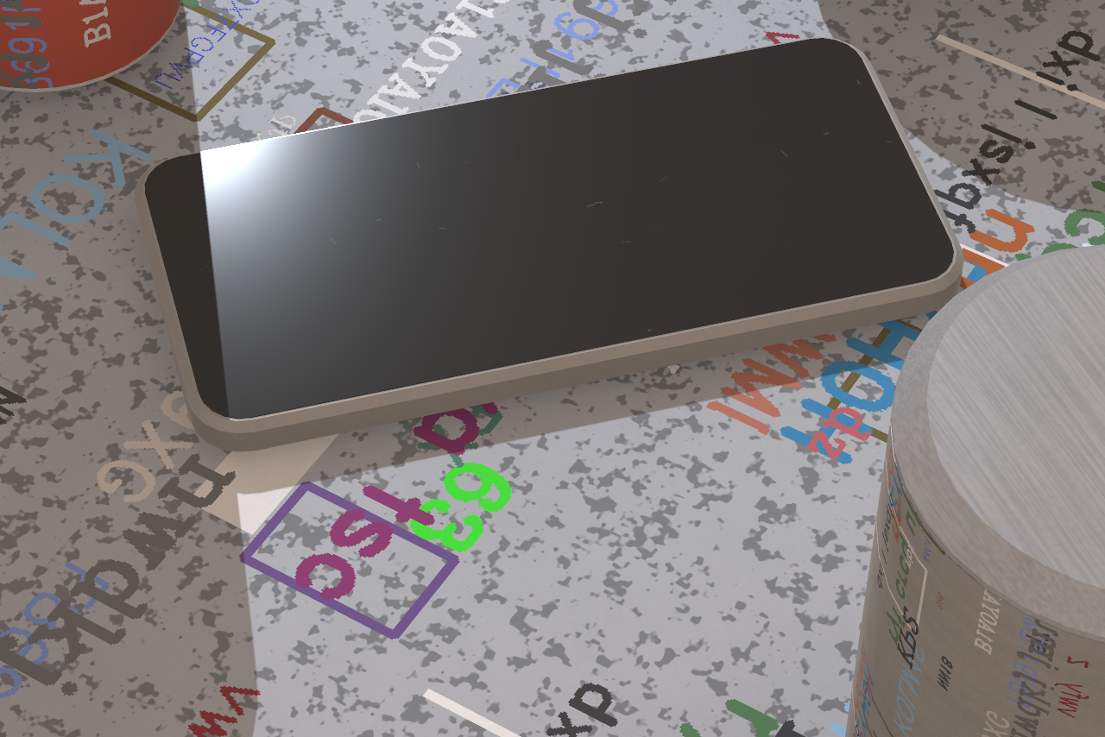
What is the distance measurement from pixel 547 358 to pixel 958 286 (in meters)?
0.078

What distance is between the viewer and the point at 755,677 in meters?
0.521

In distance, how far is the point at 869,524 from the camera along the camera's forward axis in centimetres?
54.2

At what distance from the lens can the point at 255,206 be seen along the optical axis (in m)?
0.578

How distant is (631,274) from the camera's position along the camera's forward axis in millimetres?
568

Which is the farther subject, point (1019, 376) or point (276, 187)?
point (276, 187)

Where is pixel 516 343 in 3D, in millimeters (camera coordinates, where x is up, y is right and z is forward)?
(4, -6, 557)

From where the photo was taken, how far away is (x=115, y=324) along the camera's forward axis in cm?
57.0

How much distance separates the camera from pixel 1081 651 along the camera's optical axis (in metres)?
0.385

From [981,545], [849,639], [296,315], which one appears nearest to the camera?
[981,545]

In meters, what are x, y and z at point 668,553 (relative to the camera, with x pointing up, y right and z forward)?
(-0.031, 0.020, 0.537)

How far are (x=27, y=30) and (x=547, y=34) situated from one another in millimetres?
101

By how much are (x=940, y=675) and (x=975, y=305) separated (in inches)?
1.88

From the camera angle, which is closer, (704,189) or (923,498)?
(923,498)

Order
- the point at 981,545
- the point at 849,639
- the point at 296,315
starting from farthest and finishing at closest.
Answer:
the point at 296,315
the point at 849,639
the point at 981,545

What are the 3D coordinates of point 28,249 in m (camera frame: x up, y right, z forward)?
(0.022, -0.096, 0.581)

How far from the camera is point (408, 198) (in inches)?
22.80

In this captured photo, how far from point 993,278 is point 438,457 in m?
0.157

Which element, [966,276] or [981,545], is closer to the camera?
[981,545]

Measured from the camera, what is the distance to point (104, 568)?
53.4cm

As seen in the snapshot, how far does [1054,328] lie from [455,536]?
0.517 feet

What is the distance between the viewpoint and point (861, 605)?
53.1 centimetres

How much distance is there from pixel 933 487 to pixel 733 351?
0.173m
